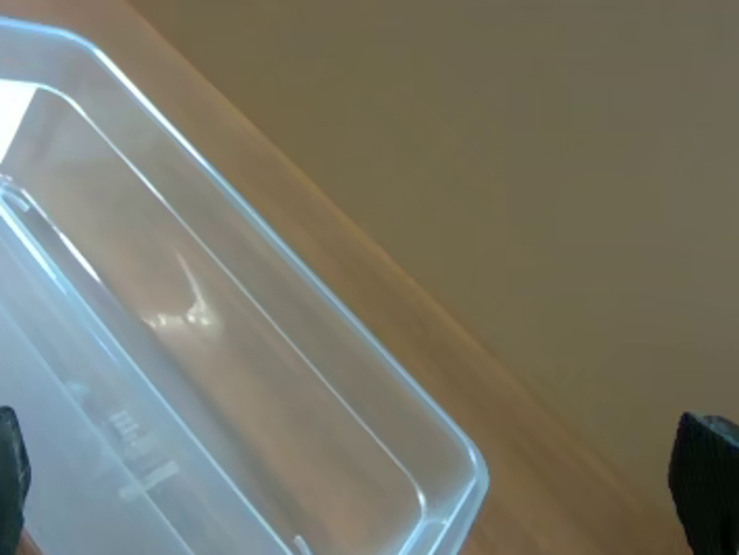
what's the side-to-side gap from the fingers to the container at (275,410) left: 5.5 cm
Would the container at (275,410) remain out ahead of the end effector after it moves 9.7 cm forward? yes
